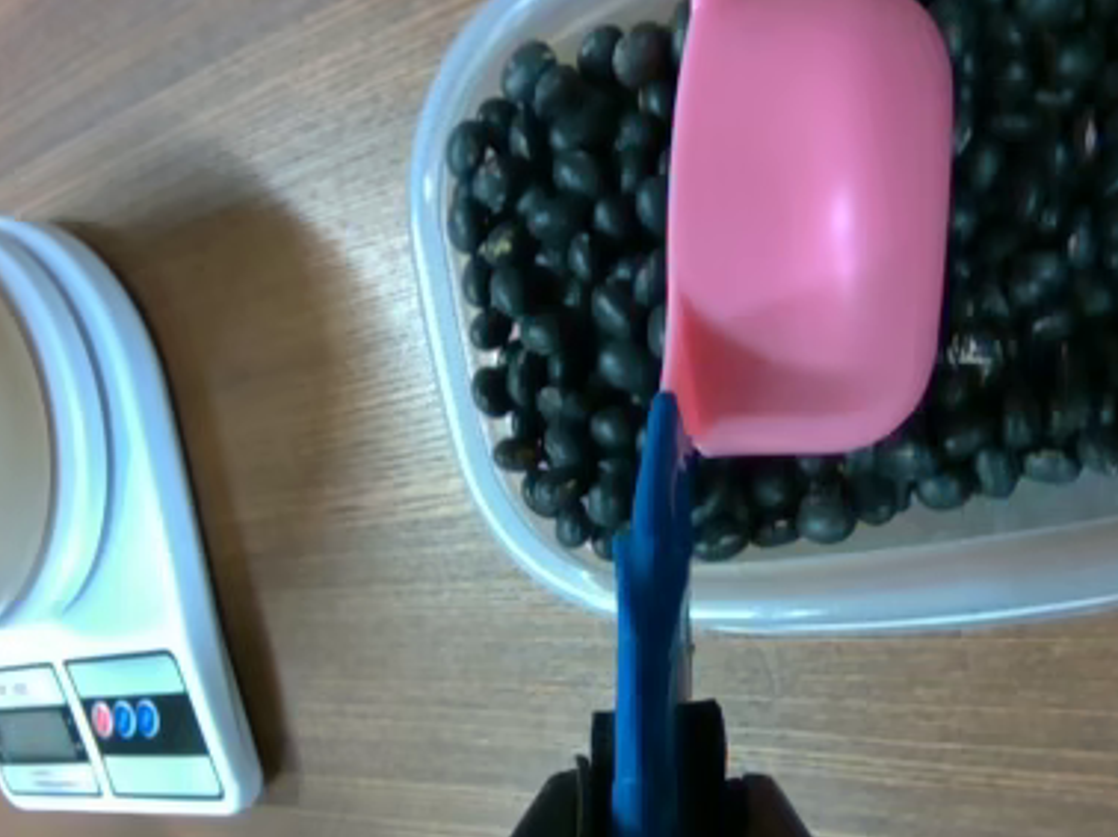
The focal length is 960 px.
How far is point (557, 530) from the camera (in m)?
0.175
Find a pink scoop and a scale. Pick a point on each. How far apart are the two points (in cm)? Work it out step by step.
Pink scoop: at (811, 140), depth ≈ 12.7 cm
Scale: at (96, 678), depth ≈ 33.8 cm
Gap across the image ≈ 25.1 cm
Depth gap = 33.8 − 12.7 = 21.1 cm
Distance = √(gap across the image² + depth gap²) = √(25.1² + 21.1²) = 32.8 cm
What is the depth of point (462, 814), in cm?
29.5
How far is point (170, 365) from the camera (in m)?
0.330
